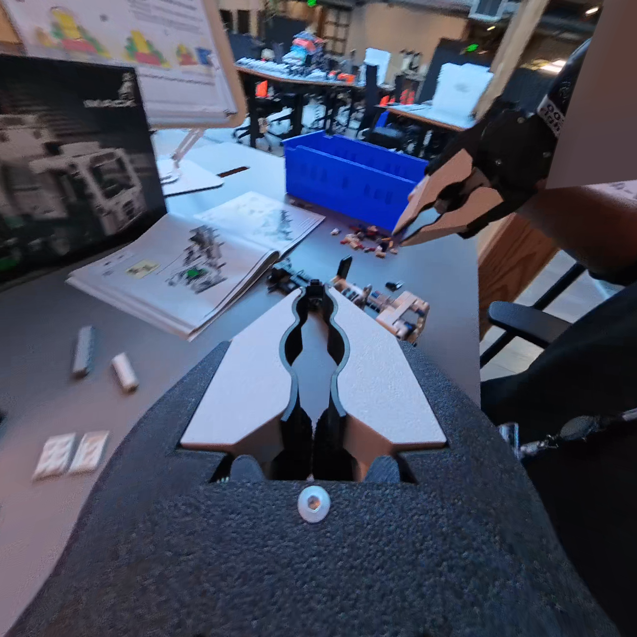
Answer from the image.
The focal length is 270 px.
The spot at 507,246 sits 81.7 centimetres from the camera.
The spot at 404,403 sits 7.4 centimetres from the camera.
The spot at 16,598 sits 14.5 centimetres from the camera.
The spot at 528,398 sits 29.4 centimetres from the camera.
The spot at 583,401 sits 24.0 centimetres from the camera.
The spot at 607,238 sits 32.5 centimetres from the camera.
